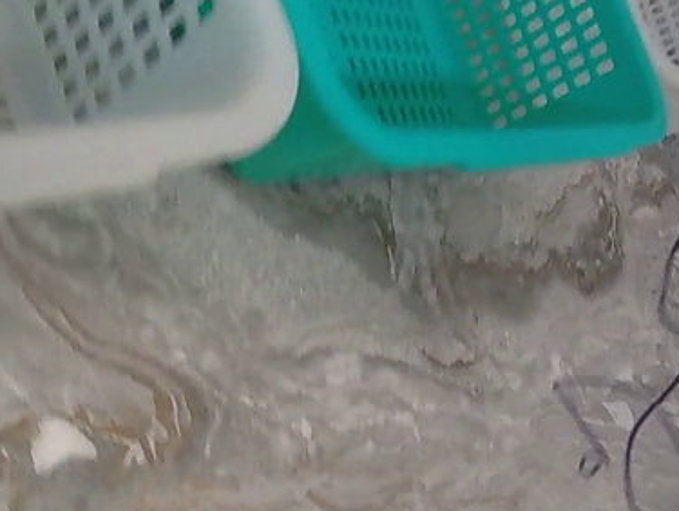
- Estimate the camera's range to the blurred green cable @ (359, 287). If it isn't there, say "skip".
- skip
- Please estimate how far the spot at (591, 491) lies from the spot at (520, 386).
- 82 mm
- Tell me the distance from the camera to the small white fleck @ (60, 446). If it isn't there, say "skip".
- 240 mm
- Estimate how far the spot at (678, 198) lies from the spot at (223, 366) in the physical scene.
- 494 mm
